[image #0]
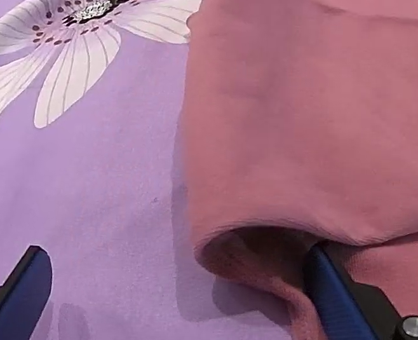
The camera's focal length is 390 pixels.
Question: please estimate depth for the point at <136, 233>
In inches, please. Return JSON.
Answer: {"estimate_in": 5.3}

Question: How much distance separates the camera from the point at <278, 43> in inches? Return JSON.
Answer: {"estimate_in": 6.2}

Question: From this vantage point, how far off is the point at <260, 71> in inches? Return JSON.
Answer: {"estimate_in": 5.7}

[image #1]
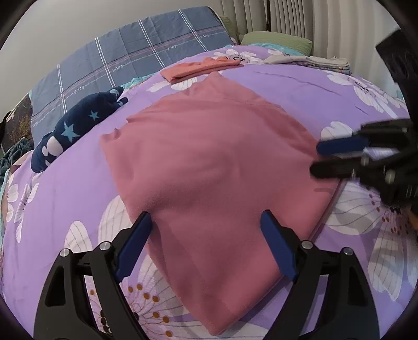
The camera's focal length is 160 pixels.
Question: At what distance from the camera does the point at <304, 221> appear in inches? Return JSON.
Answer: {"estimate_in": 4.0}

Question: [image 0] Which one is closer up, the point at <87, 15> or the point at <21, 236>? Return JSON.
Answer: {"estimate": "point at <21, 236>"}

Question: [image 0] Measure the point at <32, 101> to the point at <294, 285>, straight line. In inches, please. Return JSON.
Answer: {"estimate_in": 6.8}

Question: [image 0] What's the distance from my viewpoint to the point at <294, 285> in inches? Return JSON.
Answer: {"estimate_in": 4.4}

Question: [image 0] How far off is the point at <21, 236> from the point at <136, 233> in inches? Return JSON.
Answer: {"estimate_in": 2.0}

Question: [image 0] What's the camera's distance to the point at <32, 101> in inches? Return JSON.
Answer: {"estimate_in": 8.1}

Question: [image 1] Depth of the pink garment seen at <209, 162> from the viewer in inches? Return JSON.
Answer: {"estimate_in": 5.4}

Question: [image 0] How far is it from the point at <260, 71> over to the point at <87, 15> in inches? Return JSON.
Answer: {"estimate_in": 7.2}

